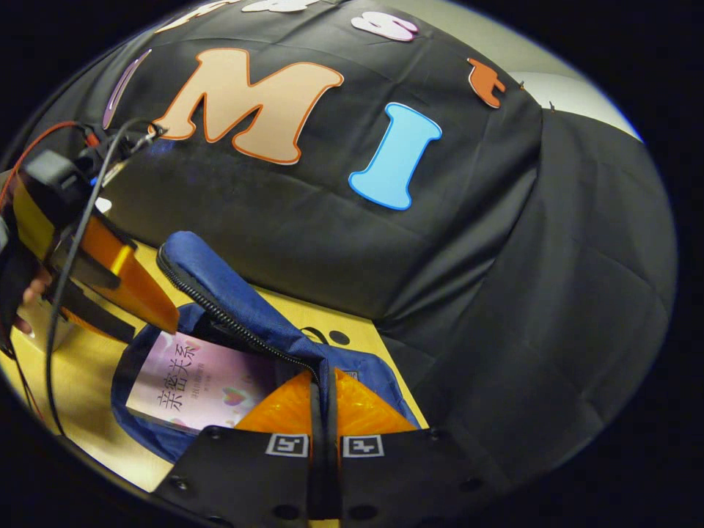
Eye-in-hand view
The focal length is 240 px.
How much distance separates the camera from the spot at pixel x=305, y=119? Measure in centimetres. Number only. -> 41.3
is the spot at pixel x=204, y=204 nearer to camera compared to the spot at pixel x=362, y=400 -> no
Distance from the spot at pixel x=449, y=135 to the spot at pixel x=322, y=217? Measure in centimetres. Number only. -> 43.3
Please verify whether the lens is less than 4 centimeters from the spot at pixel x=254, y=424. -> no
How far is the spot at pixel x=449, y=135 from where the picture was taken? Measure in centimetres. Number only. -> 50.2
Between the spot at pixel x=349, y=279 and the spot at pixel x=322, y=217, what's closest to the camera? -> spot at pixel x=322, y=217
